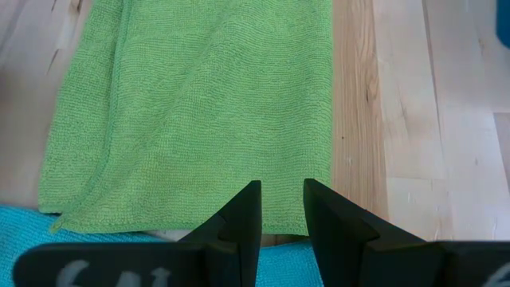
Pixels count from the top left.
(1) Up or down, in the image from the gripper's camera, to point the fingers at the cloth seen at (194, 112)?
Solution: up
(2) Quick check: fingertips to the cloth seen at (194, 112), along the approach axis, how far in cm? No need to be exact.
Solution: approx. 9 cm
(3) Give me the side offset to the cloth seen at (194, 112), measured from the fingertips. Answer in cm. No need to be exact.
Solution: 6 cm left
